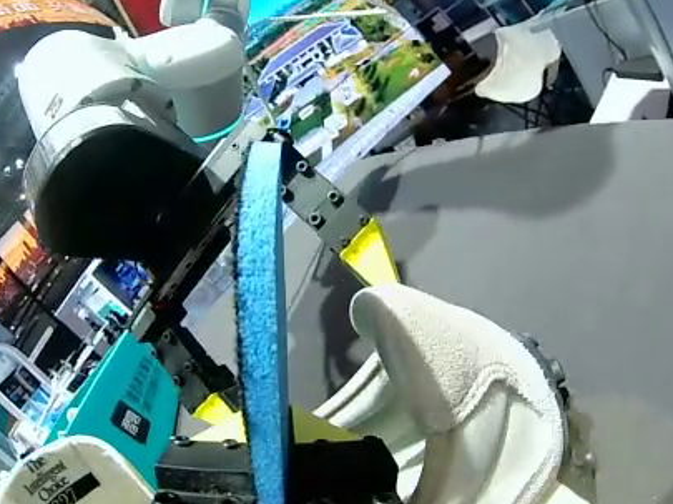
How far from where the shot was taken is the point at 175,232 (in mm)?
167

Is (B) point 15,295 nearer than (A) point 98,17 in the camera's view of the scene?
No

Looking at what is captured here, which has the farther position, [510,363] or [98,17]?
[98,17]

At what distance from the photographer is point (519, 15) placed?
1540 mm

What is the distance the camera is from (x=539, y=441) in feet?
0.256

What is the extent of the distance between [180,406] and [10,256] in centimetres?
671.1

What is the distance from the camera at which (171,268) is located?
0.170 meters

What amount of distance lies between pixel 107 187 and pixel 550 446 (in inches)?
7.20

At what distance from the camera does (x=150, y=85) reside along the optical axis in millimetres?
187

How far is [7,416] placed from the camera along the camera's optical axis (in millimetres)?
3072

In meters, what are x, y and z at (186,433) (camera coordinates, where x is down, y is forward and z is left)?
(0.245, 0.400, 0.198)

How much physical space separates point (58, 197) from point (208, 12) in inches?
20.19

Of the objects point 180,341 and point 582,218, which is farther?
point 582,218

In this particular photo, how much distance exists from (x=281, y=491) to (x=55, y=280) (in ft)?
22.577

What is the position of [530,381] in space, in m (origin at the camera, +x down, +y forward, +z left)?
(0.035, 0.083, -0.056)

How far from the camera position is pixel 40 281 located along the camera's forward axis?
15.140 feet

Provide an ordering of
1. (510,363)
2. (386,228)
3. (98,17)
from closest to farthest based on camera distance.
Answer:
(510,363) < (386,228) < (98,17)

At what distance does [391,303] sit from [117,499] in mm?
133

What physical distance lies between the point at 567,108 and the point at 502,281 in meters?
1.979

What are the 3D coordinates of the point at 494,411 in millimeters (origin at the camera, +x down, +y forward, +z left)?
(40, 77, -42)

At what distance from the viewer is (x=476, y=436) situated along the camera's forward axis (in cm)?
7.5

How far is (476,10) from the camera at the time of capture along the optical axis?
374.0 centimetres

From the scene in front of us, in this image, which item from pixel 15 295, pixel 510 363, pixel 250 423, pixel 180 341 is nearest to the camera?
pixel 250 423
